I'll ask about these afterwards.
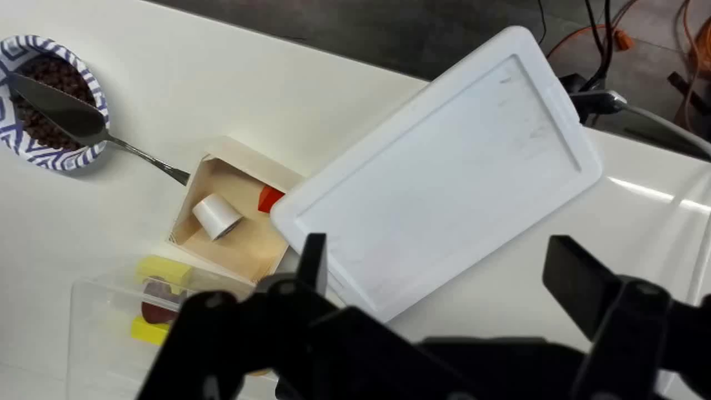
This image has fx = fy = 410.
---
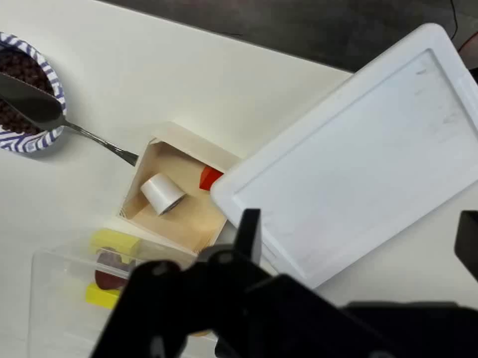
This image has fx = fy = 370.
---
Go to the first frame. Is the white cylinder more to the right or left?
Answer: Left
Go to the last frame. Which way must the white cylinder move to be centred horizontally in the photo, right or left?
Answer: Right
